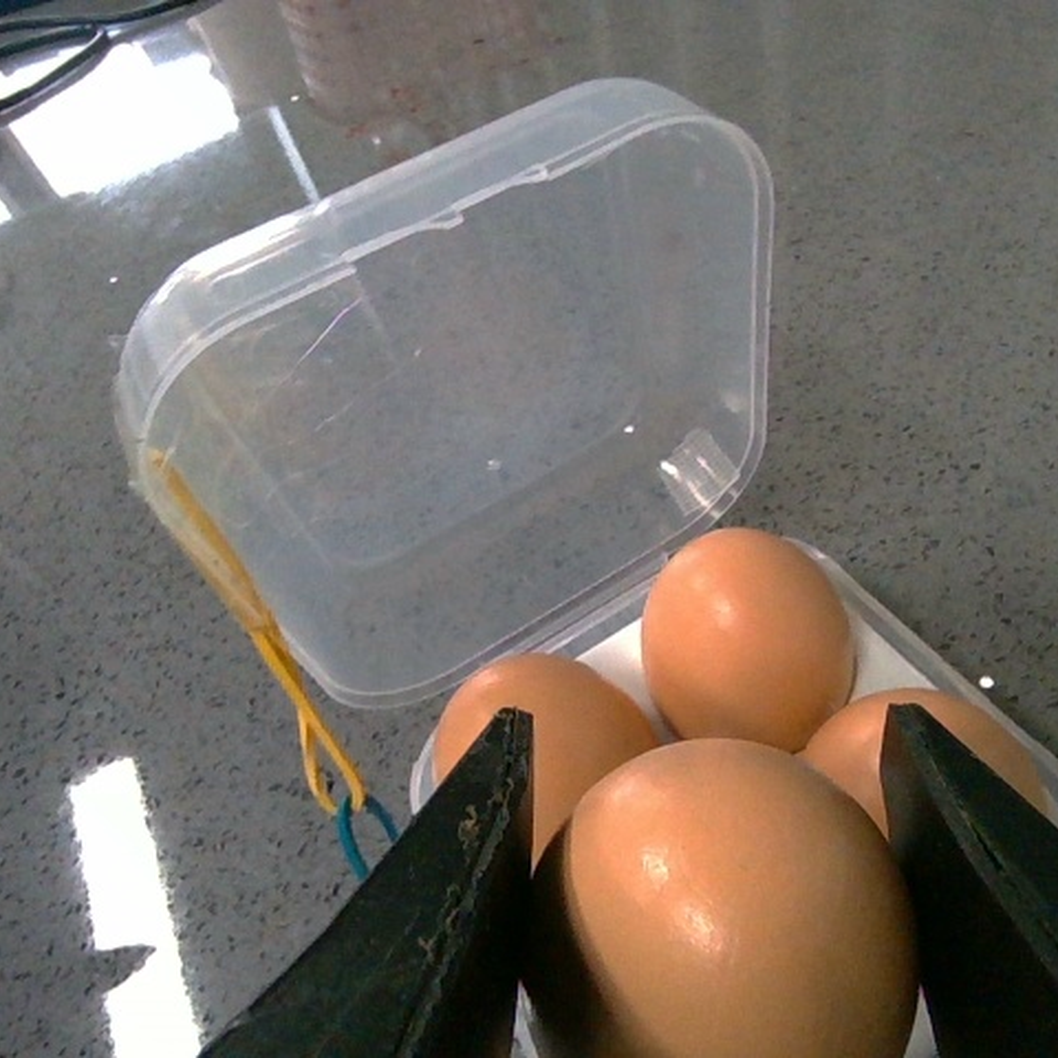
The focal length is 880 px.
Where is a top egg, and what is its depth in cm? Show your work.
Location: (743, 638)
Endpoints: (645, 624), (855, 650)
Size in pixels = √((855 − 645)² + (650 − 624)²) = 212 px
True size ≈ 4.0 cm
Depth = focal length × true size ÷ size in pixels = 880 × 4.0 ÷ 212 = 16.6 cm
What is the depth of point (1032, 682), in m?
0.198
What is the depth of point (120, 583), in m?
0.279
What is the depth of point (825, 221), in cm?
34.0
